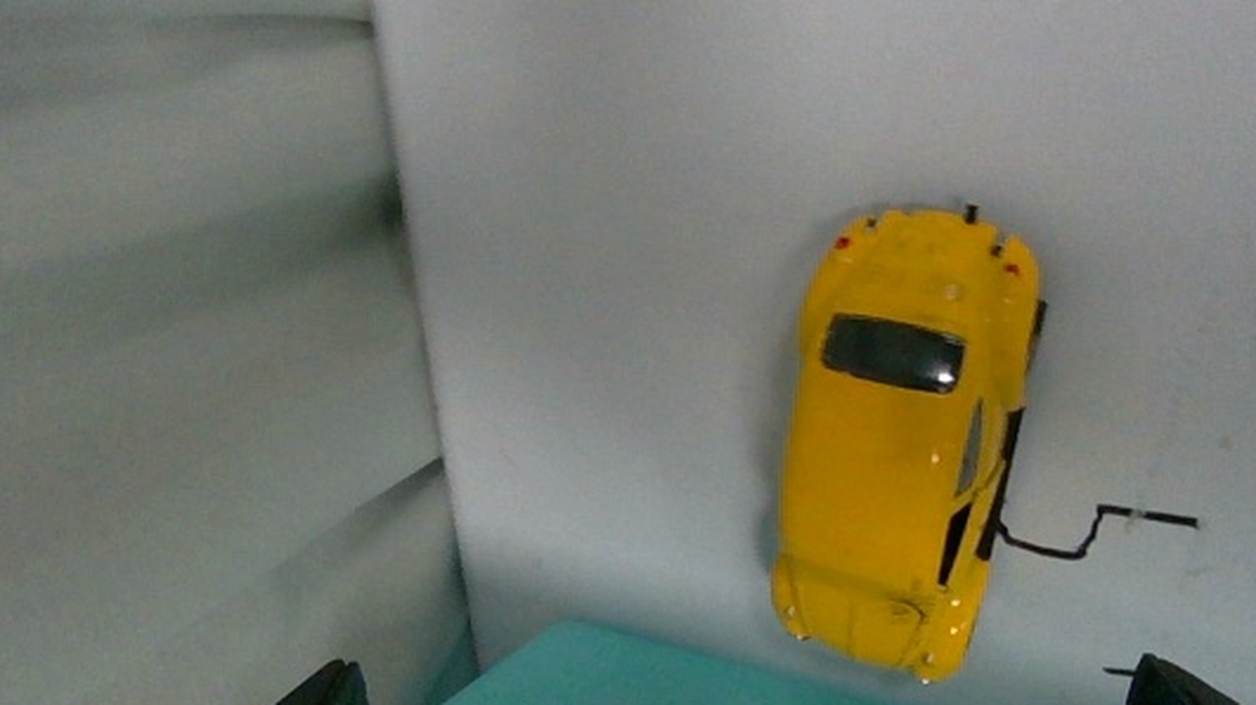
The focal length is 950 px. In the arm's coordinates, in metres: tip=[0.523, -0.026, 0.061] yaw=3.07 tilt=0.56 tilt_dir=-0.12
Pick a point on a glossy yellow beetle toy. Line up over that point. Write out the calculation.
Glossy yellow beetle toy: pixel (923, 311)
Going straight down, the gripper lands at: (971, 377)
Offset right in the image ≈ -0.013 m
Offset up in the image ≈ 0.009 m
Image right, in the arm's axes = (cos(yaw), sin(yaw)) = (cos(3.07), sin(3.07)) = (-0.997, 0.072)
Image up, in the arm's axes = (-sin(yaw), cos(yaw)) = (-0.072, -0.997)
Move = offset right × image right + offset up × image up = -0.013 × (-0.997, 0.072) + 0.009 × (-0.072, -0.997) = (0.012, -0.010) m
Target = tip + move = (0.523, -0.026) + (0.012, -0.010) = (0.535, -0.036) m
Length of the move = √(0.012² + (-0.010)²) = 0.016 m
Lined up before moving (within 0.02 m)? 0.016 < 0.02, so yes
